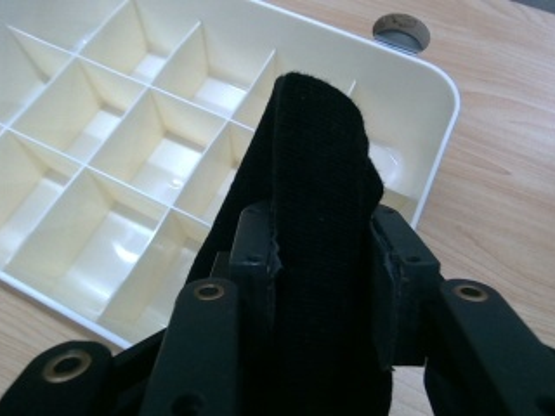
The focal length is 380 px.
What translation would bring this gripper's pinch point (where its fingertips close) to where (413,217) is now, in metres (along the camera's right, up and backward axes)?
(0.052, 0.002, -0.059)

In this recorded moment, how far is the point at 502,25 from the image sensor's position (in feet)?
1.074

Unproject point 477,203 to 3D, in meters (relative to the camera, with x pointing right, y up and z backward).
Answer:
(0.139, 0.003, -0.258)

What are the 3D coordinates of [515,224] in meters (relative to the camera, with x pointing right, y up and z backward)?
(0.163, -0.011, -0.253)

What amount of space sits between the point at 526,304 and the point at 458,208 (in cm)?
7.2

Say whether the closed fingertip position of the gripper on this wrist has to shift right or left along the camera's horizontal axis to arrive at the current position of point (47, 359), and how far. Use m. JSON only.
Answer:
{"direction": "left", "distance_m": 0.045}

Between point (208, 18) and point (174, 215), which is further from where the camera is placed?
point (208, 18)

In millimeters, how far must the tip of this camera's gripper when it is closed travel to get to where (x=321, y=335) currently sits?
37

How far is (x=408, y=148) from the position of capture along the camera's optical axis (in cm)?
25.9

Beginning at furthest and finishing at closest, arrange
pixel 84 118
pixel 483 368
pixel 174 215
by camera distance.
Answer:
pixel 84 118, pixel 174 215, pixel 483 368

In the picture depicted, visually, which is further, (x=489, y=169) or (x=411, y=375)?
(x=489, y=169)

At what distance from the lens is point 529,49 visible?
0.316 metres

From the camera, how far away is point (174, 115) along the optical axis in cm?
25.1

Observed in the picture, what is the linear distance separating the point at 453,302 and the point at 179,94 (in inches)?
9.89

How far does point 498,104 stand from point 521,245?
0.116 meters

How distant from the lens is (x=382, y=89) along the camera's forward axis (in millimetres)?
234

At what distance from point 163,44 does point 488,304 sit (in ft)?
0.983

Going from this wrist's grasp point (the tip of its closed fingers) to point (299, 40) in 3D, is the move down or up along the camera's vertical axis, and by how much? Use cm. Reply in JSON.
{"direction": "up", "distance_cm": 11.0}

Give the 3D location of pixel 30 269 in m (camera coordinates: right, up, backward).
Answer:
(-0.134, -0.033, -0.206)

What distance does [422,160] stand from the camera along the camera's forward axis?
0.758 feet

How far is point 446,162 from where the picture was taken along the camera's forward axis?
272 mm

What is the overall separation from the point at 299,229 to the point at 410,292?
0.026m

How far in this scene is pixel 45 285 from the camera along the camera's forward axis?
21.4cm

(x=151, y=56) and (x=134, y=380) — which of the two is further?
(x=151, y=56)

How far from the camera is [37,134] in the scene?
24.4 cm

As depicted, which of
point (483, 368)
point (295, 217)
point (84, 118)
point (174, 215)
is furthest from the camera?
point (84, 118)

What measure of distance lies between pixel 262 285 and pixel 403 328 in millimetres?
28
